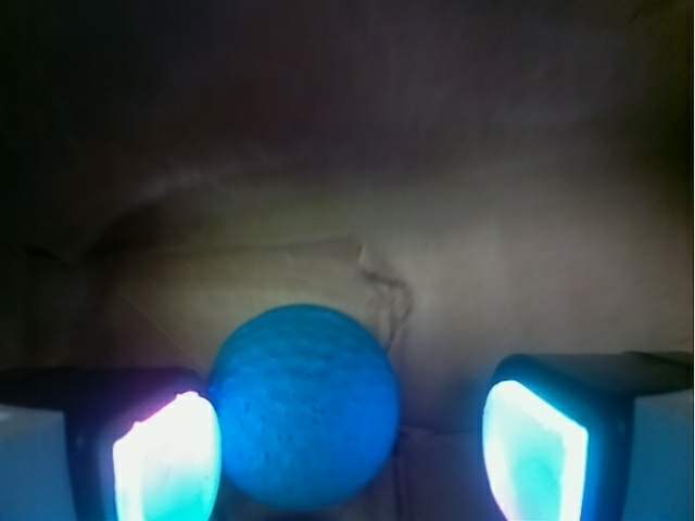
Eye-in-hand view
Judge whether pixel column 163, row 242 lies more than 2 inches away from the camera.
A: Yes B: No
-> A
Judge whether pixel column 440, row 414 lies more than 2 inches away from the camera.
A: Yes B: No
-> A
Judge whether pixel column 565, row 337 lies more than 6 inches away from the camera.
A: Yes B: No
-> B
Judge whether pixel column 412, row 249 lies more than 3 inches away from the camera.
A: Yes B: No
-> A
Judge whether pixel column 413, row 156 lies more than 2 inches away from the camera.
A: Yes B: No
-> A
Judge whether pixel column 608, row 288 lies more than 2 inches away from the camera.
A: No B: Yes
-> B
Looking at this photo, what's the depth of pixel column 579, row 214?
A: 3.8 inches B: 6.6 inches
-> A
